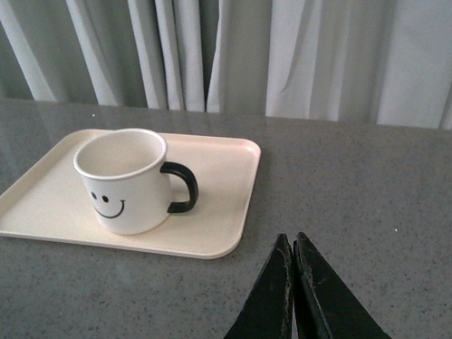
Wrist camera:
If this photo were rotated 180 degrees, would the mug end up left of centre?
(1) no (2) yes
1
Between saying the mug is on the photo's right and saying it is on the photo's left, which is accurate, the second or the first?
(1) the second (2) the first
1
